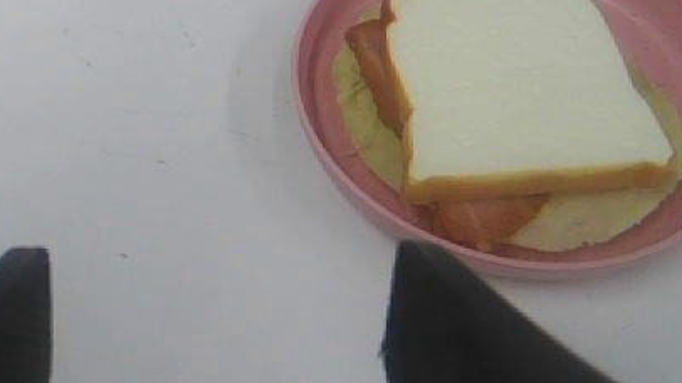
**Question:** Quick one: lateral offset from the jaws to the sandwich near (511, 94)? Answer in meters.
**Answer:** right 0.134 meters

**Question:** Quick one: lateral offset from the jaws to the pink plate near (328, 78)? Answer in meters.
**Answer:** right 0.062 meters

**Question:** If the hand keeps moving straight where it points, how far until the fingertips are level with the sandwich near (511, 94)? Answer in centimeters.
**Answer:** 24.2 centimeters

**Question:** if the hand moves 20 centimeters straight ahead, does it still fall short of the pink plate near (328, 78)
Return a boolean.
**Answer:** true

